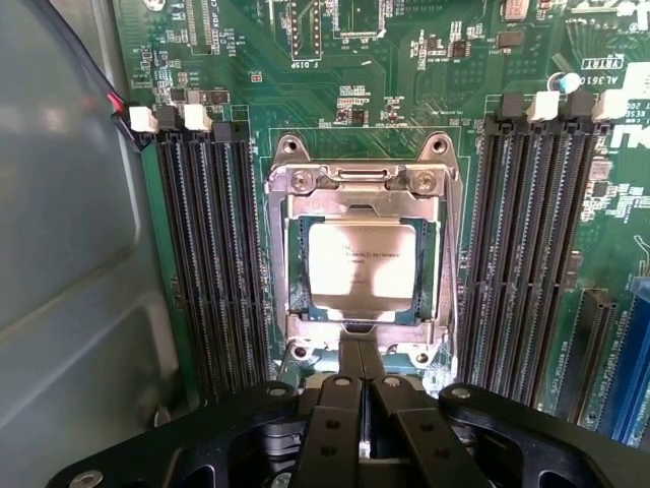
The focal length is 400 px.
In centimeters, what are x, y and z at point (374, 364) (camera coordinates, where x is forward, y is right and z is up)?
(13.2, 1.6, -3.8)

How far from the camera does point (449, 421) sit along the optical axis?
0.330 feet

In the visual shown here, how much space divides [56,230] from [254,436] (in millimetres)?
90

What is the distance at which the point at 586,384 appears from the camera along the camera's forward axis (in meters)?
0.173

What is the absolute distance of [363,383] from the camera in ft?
0.388

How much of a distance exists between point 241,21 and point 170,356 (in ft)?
0.510

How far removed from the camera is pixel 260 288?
7.05 inches

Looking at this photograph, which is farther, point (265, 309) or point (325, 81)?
point (265, 309)

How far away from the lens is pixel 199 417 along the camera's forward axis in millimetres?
94

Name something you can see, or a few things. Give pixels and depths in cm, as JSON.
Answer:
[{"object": "cpu", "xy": [360, 259], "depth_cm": 16.1}]

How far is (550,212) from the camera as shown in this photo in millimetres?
152

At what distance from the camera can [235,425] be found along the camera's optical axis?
90 millimetres

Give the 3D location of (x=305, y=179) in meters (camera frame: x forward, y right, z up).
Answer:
(0.154, -0.007, 0.027)

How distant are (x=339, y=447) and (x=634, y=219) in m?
0.146

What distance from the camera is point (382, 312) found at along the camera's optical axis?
6.70 inches

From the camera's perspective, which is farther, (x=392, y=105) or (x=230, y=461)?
(x=392, y=105)

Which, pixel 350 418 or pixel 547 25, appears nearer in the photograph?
pixel 350 418
